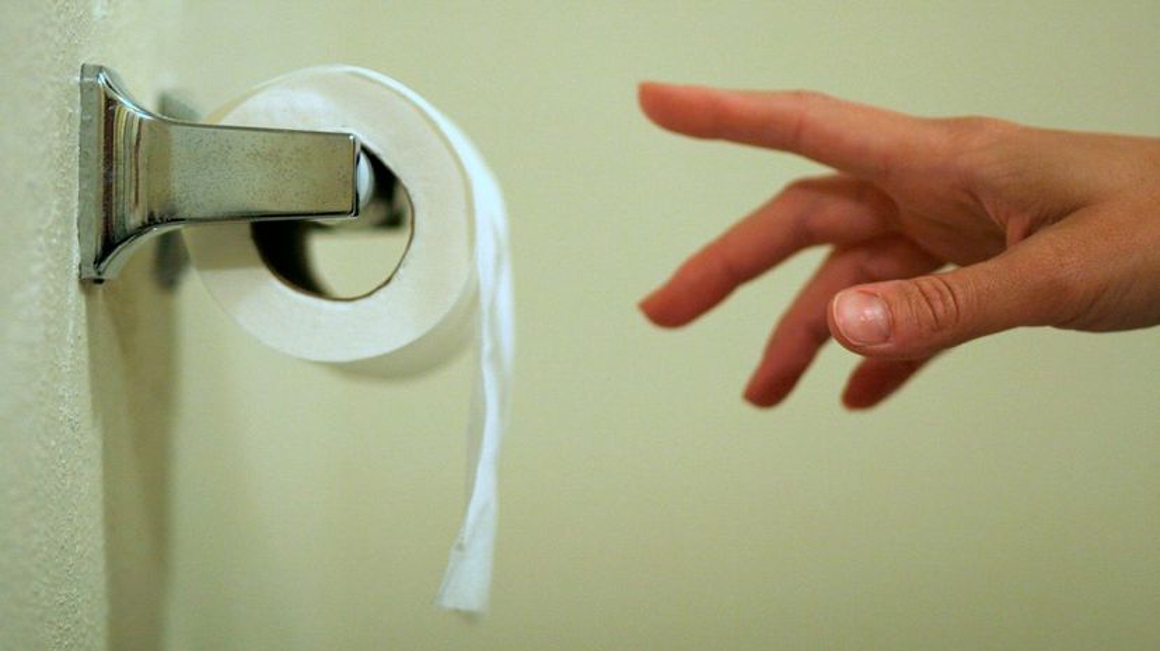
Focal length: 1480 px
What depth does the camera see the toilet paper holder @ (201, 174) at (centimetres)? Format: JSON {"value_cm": 38.0}
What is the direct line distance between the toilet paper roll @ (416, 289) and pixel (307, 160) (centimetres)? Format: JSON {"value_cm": 5.4}
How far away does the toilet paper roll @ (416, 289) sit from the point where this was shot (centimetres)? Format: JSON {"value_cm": 42.4}
